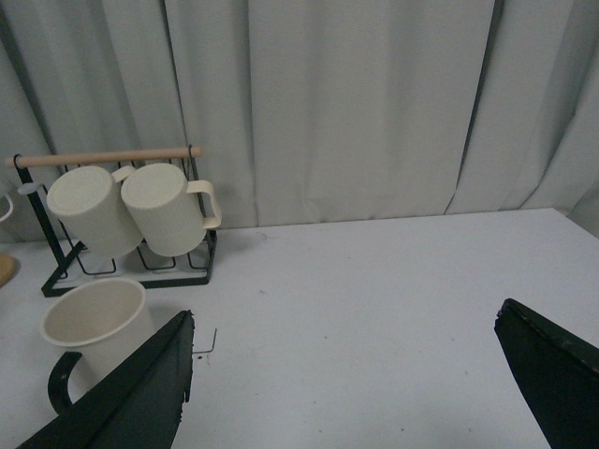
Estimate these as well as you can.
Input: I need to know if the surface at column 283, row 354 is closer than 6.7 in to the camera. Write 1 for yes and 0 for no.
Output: 0
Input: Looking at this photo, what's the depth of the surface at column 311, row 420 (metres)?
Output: 0.346 m
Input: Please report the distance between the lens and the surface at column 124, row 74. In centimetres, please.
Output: 46.8 cm
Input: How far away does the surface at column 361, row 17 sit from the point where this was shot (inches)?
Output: 18.3 in
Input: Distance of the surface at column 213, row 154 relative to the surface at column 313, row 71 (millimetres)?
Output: 187 mm
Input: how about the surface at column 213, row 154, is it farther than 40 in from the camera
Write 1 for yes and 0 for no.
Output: 0
